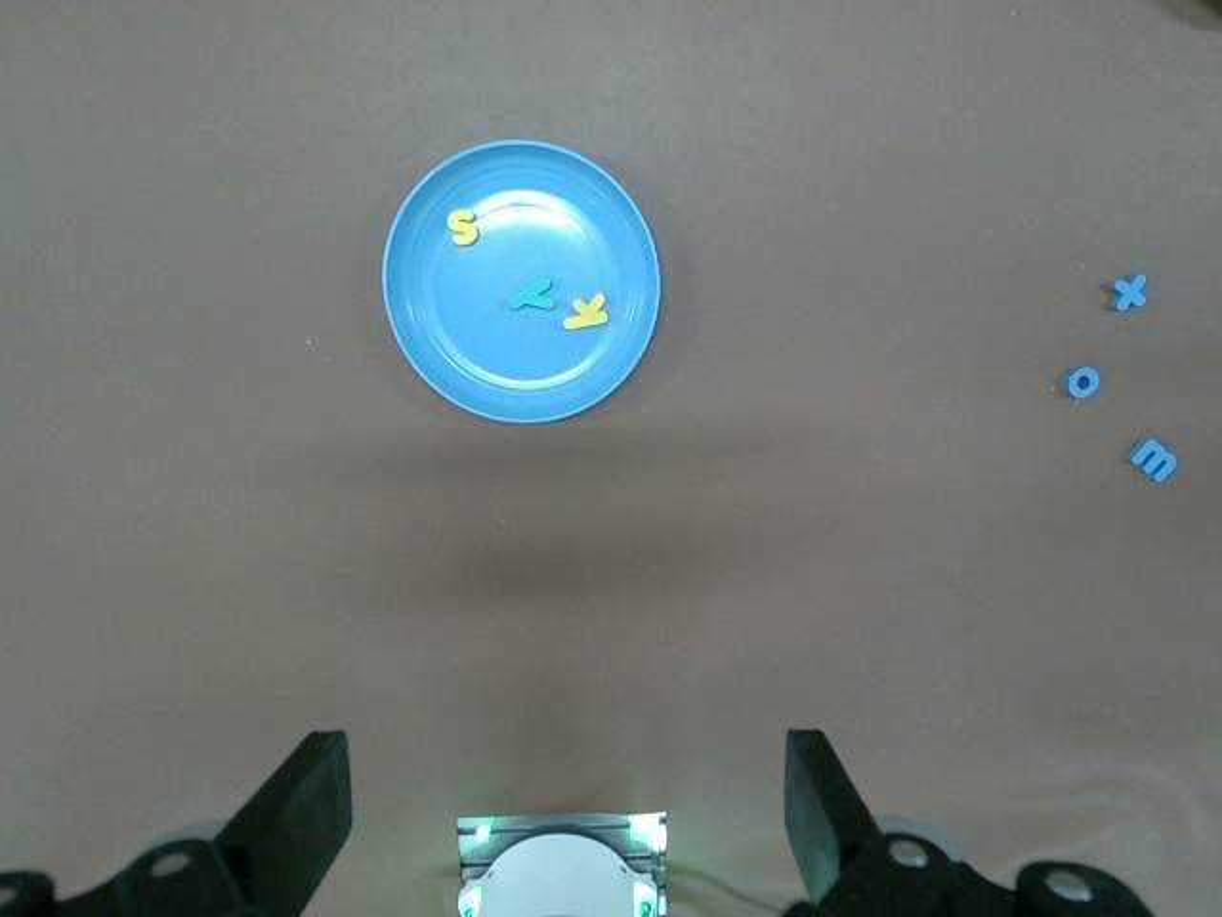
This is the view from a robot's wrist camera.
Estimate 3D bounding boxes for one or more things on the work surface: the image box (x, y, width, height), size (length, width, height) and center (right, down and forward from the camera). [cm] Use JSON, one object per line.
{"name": "blue plate", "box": [384, 141, 277, 281], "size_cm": [19.2, 19.1, 2.0], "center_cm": [-6.4, -12.6, 54.4]}

